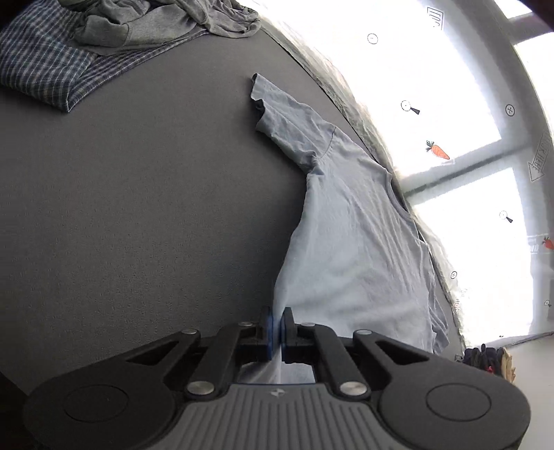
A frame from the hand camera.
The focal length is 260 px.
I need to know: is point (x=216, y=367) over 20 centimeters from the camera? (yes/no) no
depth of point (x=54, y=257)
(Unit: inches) 5.2 inches
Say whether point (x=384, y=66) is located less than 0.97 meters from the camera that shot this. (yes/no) yes
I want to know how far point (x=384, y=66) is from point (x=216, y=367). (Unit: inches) 27.1 inches
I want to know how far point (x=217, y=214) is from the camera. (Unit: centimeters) 23.9 centimeters
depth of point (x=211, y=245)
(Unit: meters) 0.224 meters
